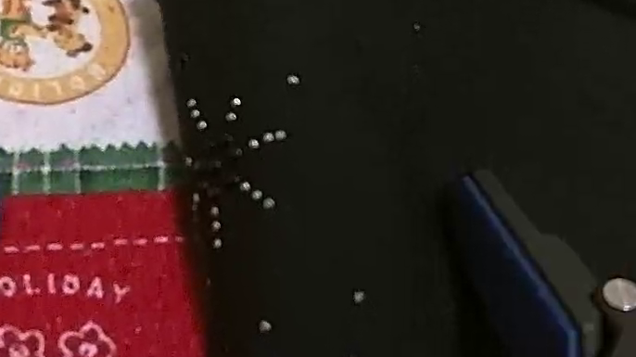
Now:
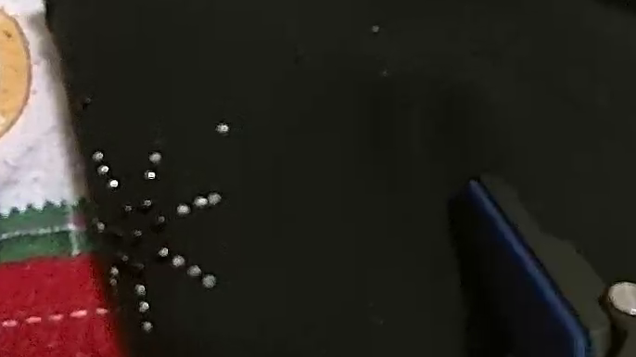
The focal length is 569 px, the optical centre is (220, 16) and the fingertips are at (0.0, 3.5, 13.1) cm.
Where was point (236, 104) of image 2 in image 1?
[312, 70]
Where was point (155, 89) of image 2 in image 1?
[244, 53]
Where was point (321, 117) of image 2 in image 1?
[380, 86]
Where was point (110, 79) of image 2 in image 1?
[204, 43]
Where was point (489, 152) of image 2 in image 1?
[508, 142]
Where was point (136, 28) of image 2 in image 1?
[231, 4]
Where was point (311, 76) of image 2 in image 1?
[373, 54]
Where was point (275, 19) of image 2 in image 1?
[347, 6]
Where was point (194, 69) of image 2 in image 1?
[278, 40]
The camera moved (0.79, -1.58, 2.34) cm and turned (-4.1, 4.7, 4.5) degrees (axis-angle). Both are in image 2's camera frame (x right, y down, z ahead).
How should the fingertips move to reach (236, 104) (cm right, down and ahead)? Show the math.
Same point in image 1: (312, 70)
Lens distortion: small
With the camera's turn undone = (312, 70) rotated by (4.1, -4.7, -4.5) degrees = (267, 23)
Disparity in y = 23 - 104 = -81 px
Pixels from centre = 23 - 16 = 7 px
Depth = (focal length · move down - pixels from centre · move ahead) / disparity = (569 · (-1.58) - 7 · 2.34) / (-81) = (-899.02 - 16.38) / (-81) = -915.4 / (-81) = 11.3 cm
Right of the camera = (x - centre x) · depth / focal length = (236 - 220) · 11.3 / 569 = 0.3 cm
Down from the camera = (y - centre y) · depth / focal length = (104 - 16) · 11.3 / 569 = 1.7 cm
Offset = (right, down, depth) - fingertips = (0.3, 1.7, 11.3) - (0.0, 3.5, 13.1) = (0.3, -1.8, -1.8) cm
Would closing now pinch that exact spot? no
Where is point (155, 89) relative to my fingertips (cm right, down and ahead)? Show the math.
Same point in image 1: (244, 53)
Lens distortion: small
With the camera's turn undone = (244, 53) rotated by (4.1, -4.7, -4.5) degrees = (199, 12)
Disparity in y = 12 - 89 = -77 px
Pixels from centre = 12 - 16 = -4 px
Depth = (focal length · move down - pixels from centre · move ahead) / disparity = (569 · (-1.58) - (-4) · 2.34) / (-77) = (-899.02 - (-9.36)) / (-77) = -889.66 / (-77) = 11.6 cm
Right of the camera = (x - centre x) · depth / focal length = (155 - 220) · 11.6 / 569 = -1.3 cm
Down from the camera = (y - centre y) · depth / focal length = (89 - 16) · 11.6 / 569 = 1.5 cm
Offset = (right, down, depth) - fingertips = (-1.3, 1.5, 11.6) - (0.0, 3.5, 13.1) = (-1.3, -2.0, -1.5) cm
Would closing now pinch that exact spot? no
